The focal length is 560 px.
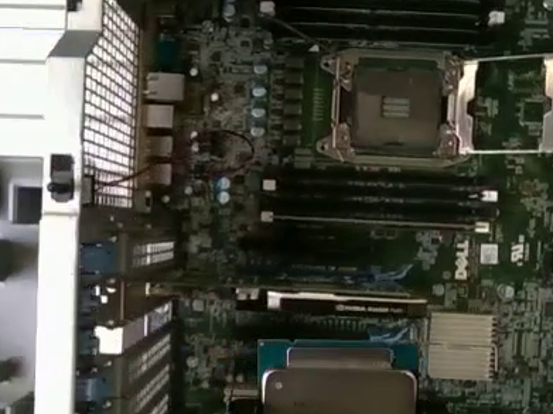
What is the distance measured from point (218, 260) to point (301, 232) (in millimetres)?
60

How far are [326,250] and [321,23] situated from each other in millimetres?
152

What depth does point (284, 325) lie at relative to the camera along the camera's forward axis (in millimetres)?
378

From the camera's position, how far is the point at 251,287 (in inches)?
12.73

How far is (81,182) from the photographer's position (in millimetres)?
237

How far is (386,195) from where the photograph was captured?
1.234ft

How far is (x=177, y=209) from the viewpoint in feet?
1.255

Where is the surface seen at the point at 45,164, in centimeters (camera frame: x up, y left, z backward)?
(1.7, 9.6, -23.7)

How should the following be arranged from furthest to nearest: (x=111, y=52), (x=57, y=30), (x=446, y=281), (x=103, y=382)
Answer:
(x=57, y=30) → (x=446, y=281) → (x=111, y=52) → (x=103, y=382)

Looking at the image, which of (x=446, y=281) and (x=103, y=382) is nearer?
(x=103, y=382)

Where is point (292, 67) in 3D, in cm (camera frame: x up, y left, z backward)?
(9.2, -1.0, -37.8)

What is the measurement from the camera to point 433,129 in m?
0.375

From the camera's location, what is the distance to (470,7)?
37.6cm

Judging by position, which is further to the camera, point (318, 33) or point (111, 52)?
point (318, 33)

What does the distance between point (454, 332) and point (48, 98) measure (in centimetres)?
28.1

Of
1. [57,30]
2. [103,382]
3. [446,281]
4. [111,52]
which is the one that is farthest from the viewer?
[57,30]

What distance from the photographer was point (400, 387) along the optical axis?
151mm

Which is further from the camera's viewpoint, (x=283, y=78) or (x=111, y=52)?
(x=283, y=78)

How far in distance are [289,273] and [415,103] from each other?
14.2 centimetres

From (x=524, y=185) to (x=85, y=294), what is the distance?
0.285 meters

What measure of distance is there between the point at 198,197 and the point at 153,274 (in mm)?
75

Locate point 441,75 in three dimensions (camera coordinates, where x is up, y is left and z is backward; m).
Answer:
(0.087, -0.110, -0.375)

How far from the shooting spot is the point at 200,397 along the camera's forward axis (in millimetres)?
378
